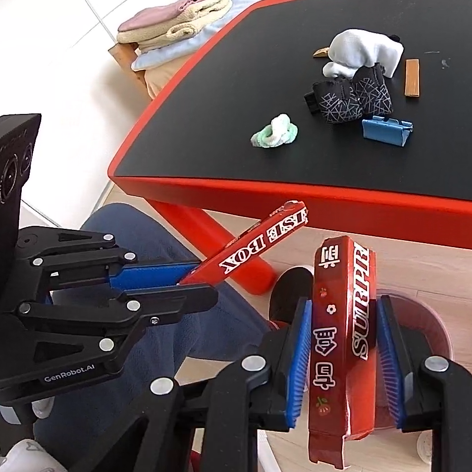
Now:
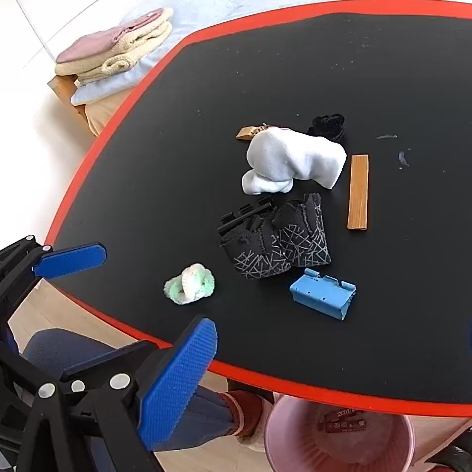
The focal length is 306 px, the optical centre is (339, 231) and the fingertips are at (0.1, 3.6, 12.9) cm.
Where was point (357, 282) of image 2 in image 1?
[413, 123]
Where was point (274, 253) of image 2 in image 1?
[351, 99]
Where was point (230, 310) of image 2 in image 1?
[309, 150]
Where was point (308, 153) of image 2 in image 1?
[376, 44]
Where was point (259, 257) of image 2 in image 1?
[339, 101]
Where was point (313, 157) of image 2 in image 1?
[380, 47]
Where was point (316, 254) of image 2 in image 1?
[383, 101]
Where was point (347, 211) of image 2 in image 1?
[404, 87]
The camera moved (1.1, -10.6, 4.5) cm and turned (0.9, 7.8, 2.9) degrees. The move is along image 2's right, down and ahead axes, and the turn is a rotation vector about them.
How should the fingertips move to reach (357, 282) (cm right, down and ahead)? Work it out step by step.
Match in image 1: (413, 123)
Lens distortion: small
Corrected for the turn = (413, 123) rotated by (-0.9, -7.8, -2.9) degrees = (365, 128)
Shift in y = 128 − 282 = -154 px
Pixels from centre = 128 − 231 = -103 px
Depth = (focal length × move down − pixels from centre × move ahead) / shift = (306 × (-10.6) − (-103) × 4.5) / (-154) = (-3243.6 − (-463.5)) / (-154) = -2780.1 / (-154) = 18.1 cm
Right of the camera = (x − centre x) × depth / focal length = (357 − 339) × 18.1 / 306 = 1.1 cm
Down from the camera = (y − centre y) × depth / focal length = (282 − 231) × 18.1 / 306 = 3.0 cm
Offset = (right, down, depth) − fingertips = (1.1, 3.0, 18.1) − (0.1, 3.6, 12.9) = (1.0, -0.6, 5.2) cm
Would the fingertips close on that exact spot? no
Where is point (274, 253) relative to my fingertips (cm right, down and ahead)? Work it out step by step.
Match in image 1: (351, 99)
Lens distortion: too large to triangulate
Estimated depth ≈ 16.8 cm
Right of the camera = (x − centre x) × depth / focal length = (274 − 339) × 16.8 / 306 = -3.6 cm
Down from the camera = (y − centre y) × depth / focal length = (253 − 231) × 16.8 / 306 = 1.2 cm
Offset = (right, down, depth) − fingertips = (-3.6, 1.2, 16.8) − (0.1, 3.6, 12.9) = (-3.7, -2.4, 3.9) cm
Would the fingertips close on that exact spot? no
